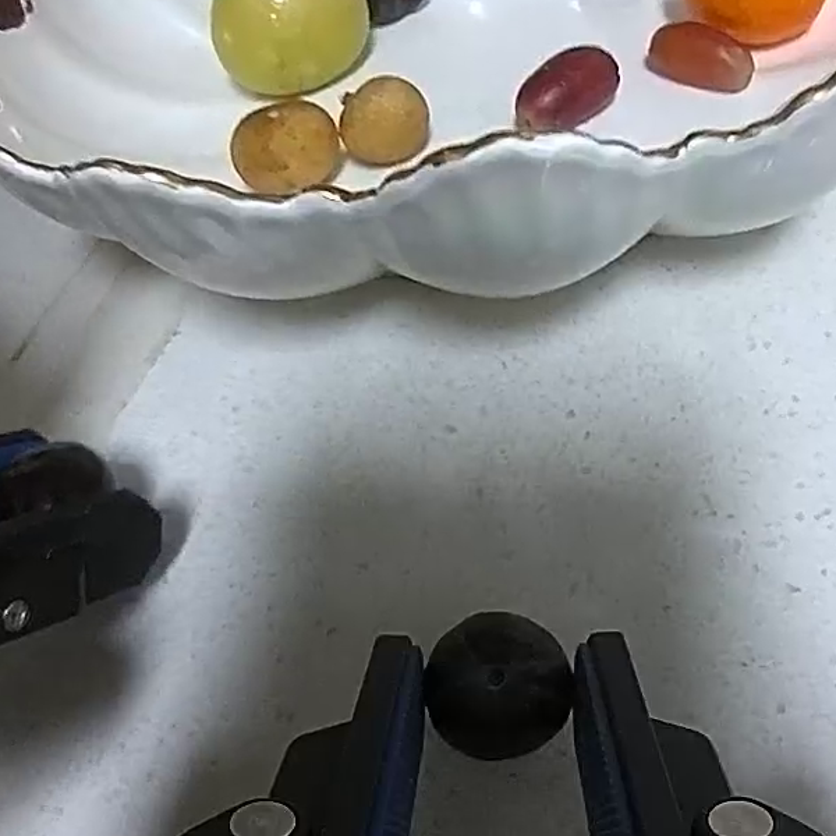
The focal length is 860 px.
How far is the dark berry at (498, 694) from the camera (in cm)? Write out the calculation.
Actual size ≈ 2.2 cm
Edge pixels: (498, 612), (498, 761)
Size in the image = 761 - 612 = 149 px
Distance = focal length · actual size / size in the image = 860 · 2.2 / 149 = 12.7 cm
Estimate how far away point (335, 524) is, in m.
0.16
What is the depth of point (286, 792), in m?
0.09
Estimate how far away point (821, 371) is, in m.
0.17
